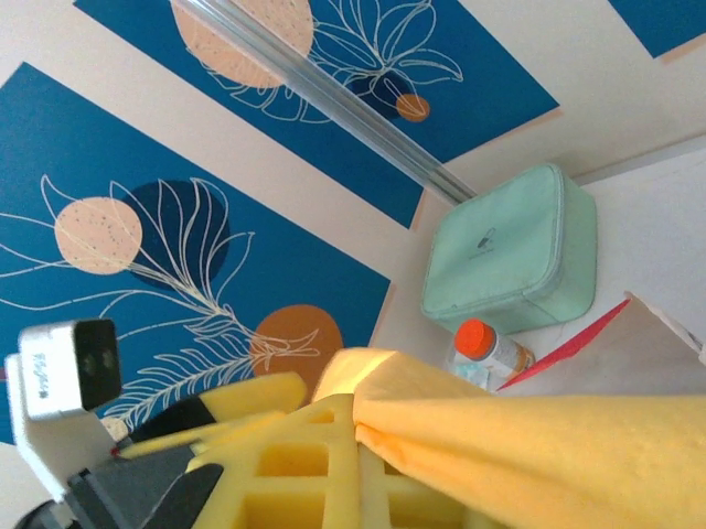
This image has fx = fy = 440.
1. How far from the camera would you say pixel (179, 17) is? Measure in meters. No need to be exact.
~0.65 meters
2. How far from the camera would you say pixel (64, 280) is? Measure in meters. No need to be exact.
~0.53 meters
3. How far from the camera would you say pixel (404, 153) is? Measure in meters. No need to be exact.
~0.82 meters
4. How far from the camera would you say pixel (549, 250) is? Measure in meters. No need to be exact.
~0.56 meters
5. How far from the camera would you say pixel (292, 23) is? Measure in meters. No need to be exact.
~0.66 meters
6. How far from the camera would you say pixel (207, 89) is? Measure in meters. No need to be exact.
~0.66 meters
